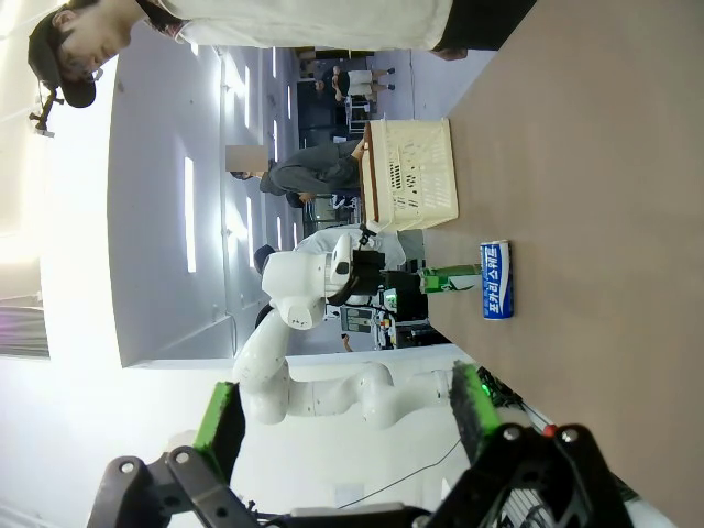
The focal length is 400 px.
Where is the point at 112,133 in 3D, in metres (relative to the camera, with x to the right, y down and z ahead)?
(-1.533, -0.886, 2.094)

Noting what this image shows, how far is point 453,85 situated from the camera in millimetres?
2990

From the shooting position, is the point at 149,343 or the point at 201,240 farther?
the point at 201,240

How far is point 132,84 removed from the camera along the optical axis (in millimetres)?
2258

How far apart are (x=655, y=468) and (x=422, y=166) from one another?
0.791 meters

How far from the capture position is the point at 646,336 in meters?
0.307

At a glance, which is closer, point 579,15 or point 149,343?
point 579,15

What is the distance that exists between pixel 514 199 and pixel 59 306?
8.747ft

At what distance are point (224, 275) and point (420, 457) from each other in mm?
2831

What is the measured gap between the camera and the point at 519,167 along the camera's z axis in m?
0.574

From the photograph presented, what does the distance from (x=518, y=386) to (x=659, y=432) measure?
1.168 ft

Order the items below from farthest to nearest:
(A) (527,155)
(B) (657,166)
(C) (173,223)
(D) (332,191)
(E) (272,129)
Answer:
(E) (272,129) → (C) (173,223) → (D) (332,191) → (A) (527,155) → (B) (657,166)

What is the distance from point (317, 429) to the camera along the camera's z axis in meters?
2.130

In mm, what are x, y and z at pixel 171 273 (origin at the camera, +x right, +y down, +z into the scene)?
(-1439, 13, 2914)

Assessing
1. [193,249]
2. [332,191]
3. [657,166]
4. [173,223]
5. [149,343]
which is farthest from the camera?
[193,249]

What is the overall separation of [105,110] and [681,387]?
2.823 meters

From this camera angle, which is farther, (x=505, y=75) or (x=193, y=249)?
(x=193, y=249)

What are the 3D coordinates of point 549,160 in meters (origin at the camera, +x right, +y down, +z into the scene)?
(0.271, -0.153, 0.479)

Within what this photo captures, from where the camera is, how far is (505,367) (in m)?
0.689

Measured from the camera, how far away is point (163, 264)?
9.238 ft

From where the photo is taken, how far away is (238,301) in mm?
4458

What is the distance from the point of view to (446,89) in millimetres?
3235

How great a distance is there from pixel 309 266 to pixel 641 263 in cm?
58.3
